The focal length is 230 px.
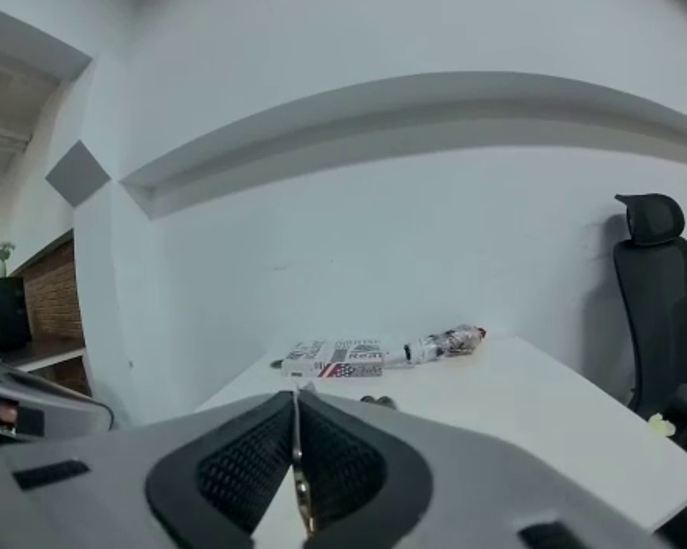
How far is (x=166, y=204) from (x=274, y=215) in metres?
0.525

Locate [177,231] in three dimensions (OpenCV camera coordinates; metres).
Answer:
(-0.660, -0.183, 0.778)

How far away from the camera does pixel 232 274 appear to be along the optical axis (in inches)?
29.64

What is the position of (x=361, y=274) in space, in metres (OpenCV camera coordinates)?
(0.054, 0.000, 0.703)

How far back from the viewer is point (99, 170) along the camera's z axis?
1.852ft

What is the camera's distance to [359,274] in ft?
2.305

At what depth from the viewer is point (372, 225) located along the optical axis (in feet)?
2.276

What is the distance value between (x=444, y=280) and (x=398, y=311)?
0.529 feet

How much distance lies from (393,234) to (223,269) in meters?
0.586

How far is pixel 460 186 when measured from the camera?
660 millimetres

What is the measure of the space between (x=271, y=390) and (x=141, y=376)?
64.2 centimetres

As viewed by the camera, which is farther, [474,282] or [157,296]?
[157,296]

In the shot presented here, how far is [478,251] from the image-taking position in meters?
0.660

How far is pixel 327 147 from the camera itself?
699 mm

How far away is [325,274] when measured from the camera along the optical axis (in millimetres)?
715

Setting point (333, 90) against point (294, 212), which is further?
point (294, 212)

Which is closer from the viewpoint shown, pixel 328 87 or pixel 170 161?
pixel 328 87

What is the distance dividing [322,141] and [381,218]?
1.039ft

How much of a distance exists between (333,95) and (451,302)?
0.665 m

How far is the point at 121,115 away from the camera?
608mm

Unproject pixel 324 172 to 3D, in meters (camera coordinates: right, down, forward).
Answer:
(-0.053, -0.322, 0.704)
